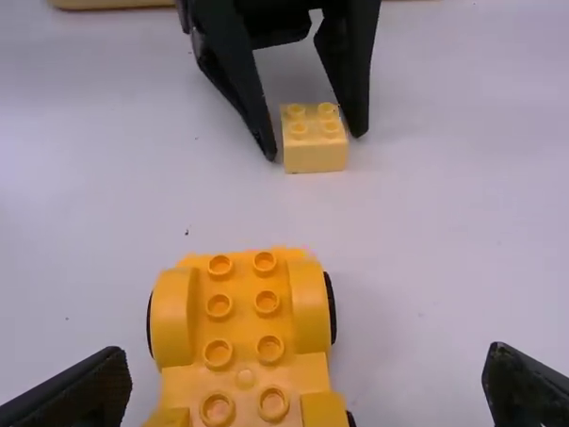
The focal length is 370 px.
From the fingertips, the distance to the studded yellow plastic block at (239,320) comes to 3.6 cm.
